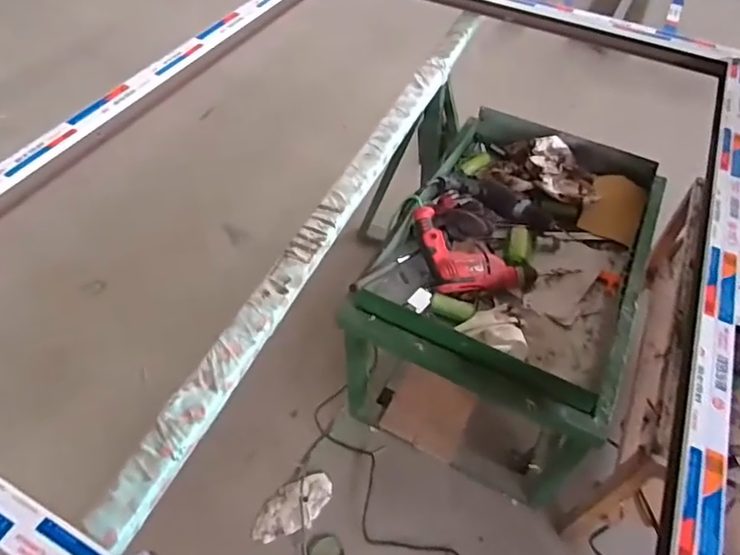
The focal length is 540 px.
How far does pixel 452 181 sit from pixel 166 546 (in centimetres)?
112.4

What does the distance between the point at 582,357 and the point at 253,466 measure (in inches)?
40.92

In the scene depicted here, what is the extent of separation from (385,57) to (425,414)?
155.3 cm

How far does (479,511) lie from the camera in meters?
1.521

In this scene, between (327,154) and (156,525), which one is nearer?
(156,525)

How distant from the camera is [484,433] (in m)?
1.574

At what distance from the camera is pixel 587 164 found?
52.89 inches

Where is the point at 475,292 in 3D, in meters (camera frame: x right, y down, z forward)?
(0.223, 0.028, 1.125)

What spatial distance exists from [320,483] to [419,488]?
27.5cm

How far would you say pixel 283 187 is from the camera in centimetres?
277.0

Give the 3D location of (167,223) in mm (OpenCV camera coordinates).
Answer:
(-1013, -284, 2757)

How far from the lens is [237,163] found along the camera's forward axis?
108.16 inches

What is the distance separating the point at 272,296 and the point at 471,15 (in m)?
1.140

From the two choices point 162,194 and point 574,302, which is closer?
point 574,302

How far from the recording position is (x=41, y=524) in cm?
67.5

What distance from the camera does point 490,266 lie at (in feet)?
3.609

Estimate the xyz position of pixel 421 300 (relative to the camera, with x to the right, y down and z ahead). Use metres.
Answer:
(0.102, 0.041, 1.051)

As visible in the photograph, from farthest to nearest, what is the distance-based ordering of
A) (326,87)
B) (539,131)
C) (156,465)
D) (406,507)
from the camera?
(326,87) > (406,507) > (539,131) > (156,465)

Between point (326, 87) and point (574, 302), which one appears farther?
point (326, 87)

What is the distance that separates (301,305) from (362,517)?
69.2cm

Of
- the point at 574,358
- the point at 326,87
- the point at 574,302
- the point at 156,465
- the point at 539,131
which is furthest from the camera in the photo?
the point at 326,87

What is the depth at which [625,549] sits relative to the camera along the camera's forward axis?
133.3 cm

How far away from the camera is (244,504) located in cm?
159.1
